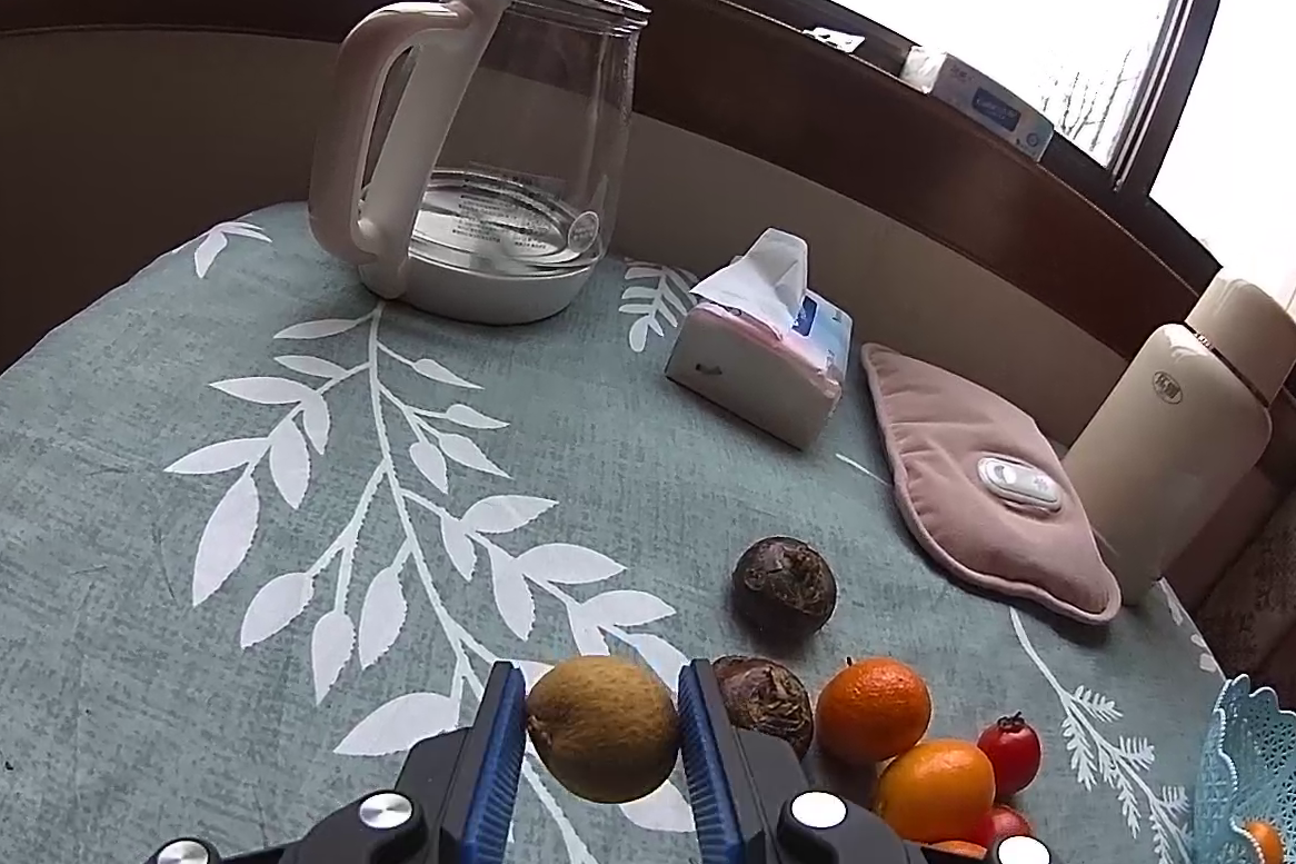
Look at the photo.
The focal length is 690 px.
**Question:** How wide is the tissue pack near (765, 351) where the fingers would close on it?
**Answer:** ~3.7 in

**Question:** Which one is deeper in the image, the small red tomato near (1012, 743) or the tissue pack near (765, 351)?
**Answer:** the tissue pack

